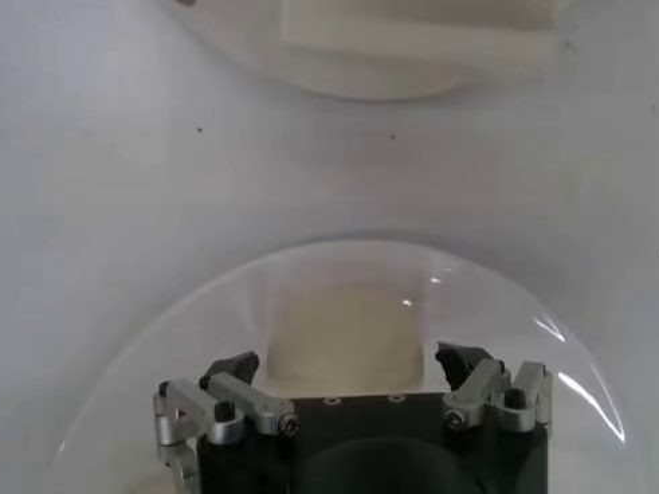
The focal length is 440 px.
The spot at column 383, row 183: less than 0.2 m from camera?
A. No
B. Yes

A.

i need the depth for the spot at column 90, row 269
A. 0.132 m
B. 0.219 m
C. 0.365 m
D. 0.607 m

B.

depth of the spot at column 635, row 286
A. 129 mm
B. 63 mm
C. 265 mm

C.

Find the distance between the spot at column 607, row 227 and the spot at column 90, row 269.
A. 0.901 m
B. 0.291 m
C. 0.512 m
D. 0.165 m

B.

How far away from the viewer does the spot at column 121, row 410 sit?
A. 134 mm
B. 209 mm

B.

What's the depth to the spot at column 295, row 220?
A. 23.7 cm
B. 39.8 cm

A.

